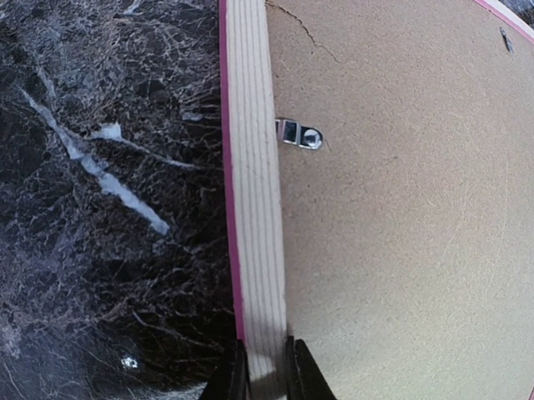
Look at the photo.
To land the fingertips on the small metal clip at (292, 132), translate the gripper 0.009m to the right, 0.068m up and 0.040m forward.
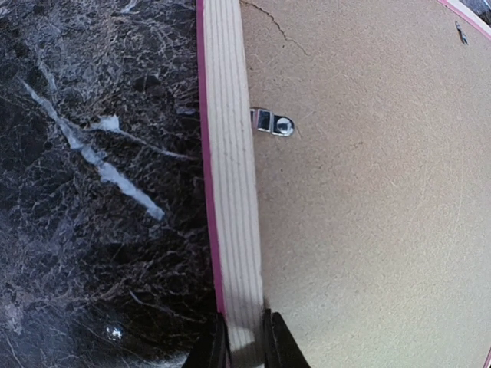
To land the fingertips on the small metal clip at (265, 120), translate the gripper 0.008m to the right, 0.069m up and 0.040m forward.
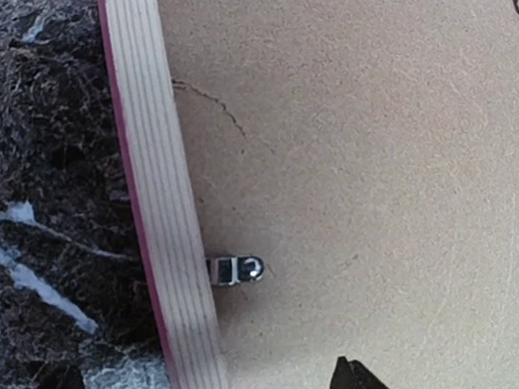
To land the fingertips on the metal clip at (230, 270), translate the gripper 0.006m to the right, 0.013m up and 0.031m forward.
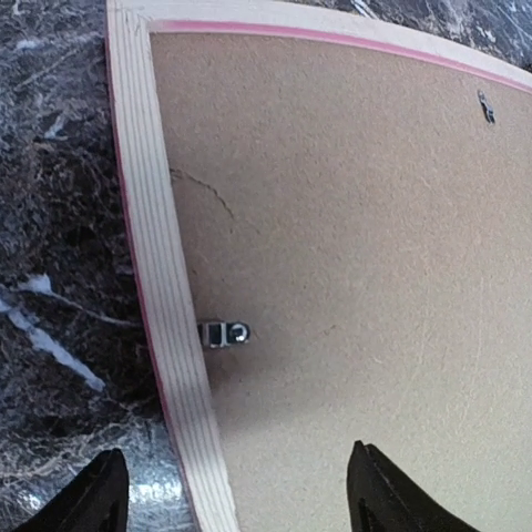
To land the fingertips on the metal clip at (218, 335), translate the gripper 0.006m to the left, 0.017m up and 0.040m forward.
